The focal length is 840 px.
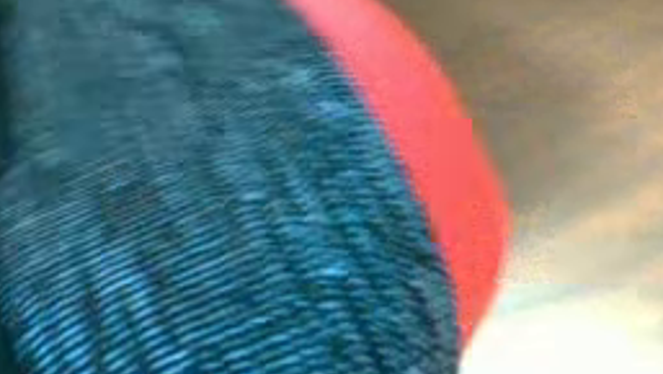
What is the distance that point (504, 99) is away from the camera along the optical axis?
20.0 centimetres

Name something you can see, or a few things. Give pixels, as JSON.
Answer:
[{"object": "waistband", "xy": [230, 305]}]

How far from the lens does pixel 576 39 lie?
0.196m

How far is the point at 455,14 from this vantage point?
19.9 centimetres

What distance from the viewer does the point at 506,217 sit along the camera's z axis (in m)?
0.203

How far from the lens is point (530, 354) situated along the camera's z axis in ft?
0.677

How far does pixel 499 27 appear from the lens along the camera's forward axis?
19.8cm

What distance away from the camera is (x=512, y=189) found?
0.202m

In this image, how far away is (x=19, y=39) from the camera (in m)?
0.203
